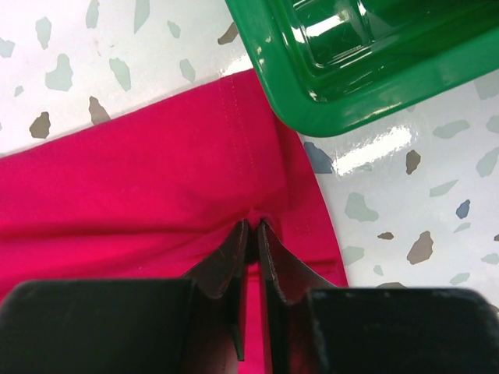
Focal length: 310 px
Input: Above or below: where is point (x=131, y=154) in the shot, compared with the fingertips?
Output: above
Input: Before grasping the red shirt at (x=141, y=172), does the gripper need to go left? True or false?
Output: true
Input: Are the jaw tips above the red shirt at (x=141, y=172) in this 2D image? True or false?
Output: false
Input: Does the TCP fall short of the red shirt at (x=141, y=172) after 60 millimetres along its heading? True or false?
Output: false
